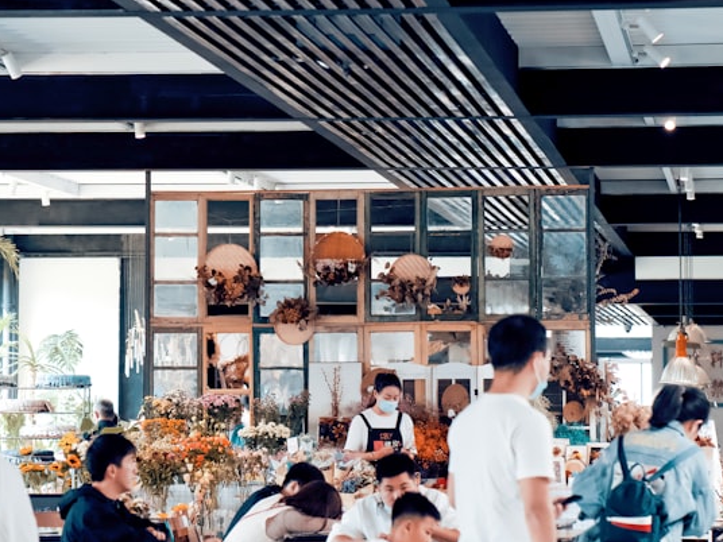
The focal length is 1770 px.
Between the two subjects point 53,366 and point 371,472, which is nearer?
point 371,472

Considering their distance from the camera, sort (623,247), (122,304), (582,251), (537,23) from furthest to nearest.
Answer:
1. (122,304)
2. (623,247)
3. (582,251)
4. (537,23)

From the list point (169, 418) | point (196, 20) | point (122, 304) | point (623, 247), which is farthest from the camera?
point (122, 304)

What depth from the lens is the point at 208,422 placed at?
13.2m

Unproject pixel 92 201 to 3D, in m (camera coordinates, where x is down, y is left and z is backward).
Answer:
(-0.81, 3.15, -20.58)

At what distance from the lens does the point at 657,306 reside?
89.4ft

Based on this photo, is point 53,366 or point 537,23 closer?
point 537,23

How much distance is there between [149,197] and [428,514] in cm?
784

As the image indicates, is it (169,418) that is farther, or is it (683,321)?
(683,321)

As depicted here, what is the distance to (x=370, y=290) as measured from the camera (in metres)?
14.5

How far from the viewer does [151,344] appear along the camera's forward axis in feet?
47.2

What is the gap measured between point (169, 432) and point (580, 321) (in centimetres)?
450

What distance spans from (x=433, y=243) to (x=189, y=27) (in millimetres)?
7149

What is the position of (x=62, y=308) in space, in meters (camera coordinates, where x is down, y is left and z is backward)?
(0.53, 4.27, -25.20)

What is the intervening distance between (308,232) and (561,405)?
253 cm

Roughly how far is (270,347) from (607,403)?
9.06 feet

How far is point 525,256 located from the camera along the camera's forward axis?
14.4 meters

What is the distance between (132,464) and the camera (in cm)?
707

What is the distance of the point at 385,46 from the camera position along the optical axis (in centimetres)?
828

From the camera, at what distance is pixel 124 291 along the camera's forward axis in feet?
82.2

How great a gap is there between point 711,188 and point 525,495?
13.0 metres

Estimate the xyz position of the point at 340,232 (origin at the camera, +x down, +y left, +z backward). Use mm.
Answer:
(-315, 171, -14477)

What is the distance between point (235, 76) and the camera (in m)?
8.82
